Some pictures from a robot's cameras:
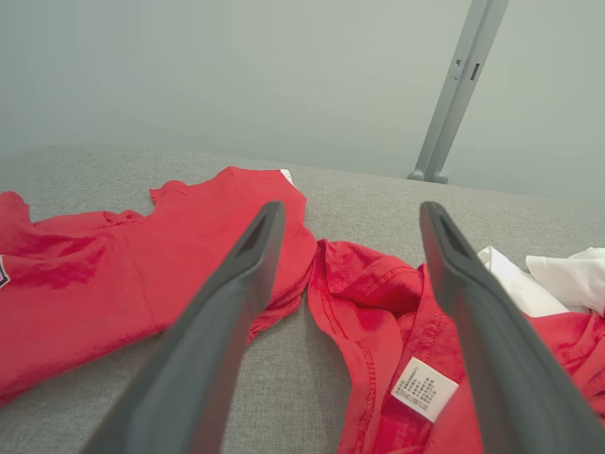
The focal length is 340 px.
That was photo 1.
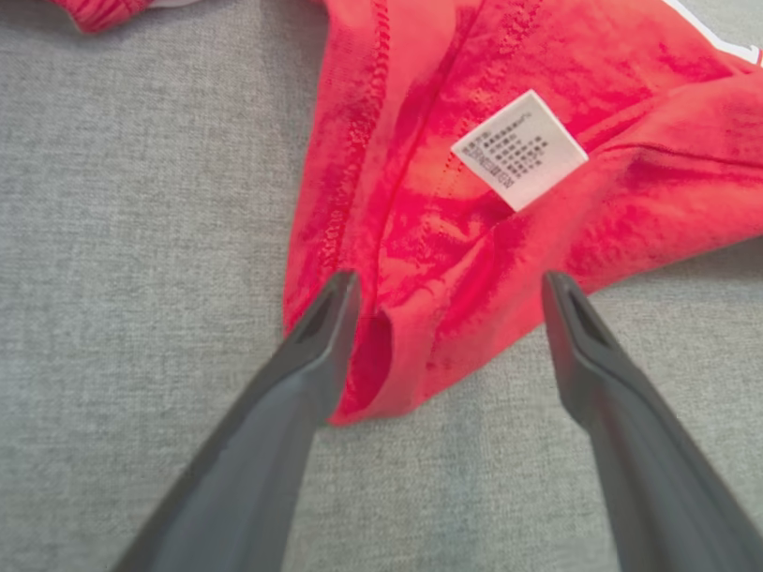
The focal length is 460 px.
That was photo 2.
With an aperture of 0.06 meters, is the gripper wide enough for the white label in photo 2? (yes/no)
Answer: Yes.
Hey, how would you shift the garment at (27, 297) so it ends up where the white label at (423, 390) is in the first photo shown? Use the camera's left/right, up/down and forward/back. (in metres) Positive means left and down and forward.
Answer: [-0.247, 0.051, -0.006]
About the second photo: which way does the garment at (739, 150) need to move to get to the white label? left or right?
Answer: left
